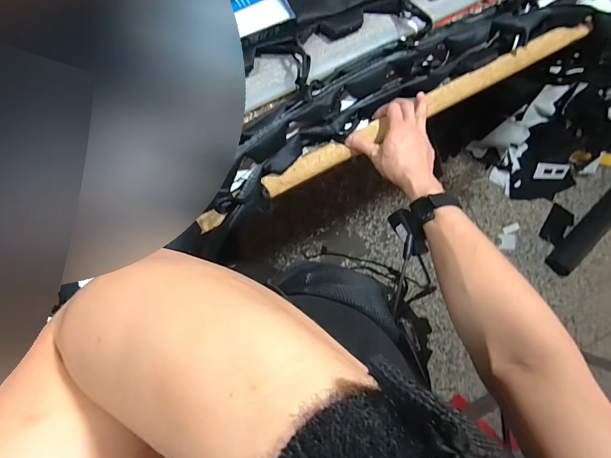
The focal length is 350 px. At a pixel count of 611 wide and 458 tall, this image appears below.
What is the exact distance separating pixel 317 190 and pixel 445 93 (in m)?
0.967

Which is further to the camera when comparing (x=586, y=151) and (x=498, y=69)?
(x=586, y=151)

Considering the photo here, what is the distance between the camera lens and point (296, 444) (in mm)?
71

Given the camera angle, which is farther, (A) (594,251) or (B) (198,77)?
(A) (594,251)

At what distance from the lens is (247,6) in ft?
1.713

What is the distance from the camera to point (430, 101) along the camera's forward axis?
59.2 cm

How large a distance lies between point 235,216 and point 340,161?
19.0 centimetres

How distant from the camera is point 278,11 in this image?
1.711 ft

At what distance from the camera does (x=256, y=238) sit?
4.891 ft

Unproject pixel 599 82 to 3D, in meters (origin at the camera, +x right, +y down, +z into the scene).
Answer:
(1.050, -0.528, 1.259)

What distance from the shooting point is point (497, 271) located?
0.377m

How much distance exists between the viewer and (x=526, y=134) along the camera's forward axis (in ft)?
4.712

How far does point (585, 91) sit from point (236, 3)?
4.574 ft

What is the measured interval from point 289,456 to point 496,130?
173.5cm

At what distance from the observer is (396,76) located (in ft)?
1.946

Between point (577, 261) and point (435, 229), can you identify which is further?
point (577, 261)

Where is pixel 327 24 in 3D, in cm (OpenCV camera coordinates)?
(3.6, -33.5, 55.9)

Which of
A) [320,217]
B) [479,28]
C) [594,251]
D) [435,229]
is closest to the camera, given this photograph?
[435,229]

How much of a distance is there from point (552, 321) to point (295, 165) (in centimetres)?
37.6

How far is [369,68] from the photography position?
0.562 metres

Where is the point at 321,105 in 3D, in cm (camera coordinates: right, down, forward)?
(2.5, -19.0, 52.9)

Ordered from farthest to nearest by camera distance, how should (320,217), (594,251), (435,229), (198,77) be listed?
1. (594,251)
2. (320,217)
3. (198,77)
4. (435,229)

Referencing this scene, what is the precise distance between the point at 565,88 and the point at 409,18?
1.085 m
